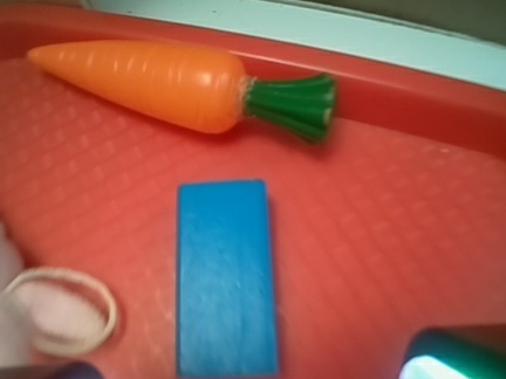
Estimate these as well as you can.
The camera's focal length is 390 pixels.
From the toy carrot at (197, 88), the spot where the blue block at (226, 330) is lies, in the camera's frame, 1.1 cm right, 7.8 cm down and 1.4 cm back.
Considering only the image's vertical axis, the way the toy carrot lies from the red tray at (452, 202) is up.
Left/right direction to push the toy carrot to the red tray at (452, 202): right.
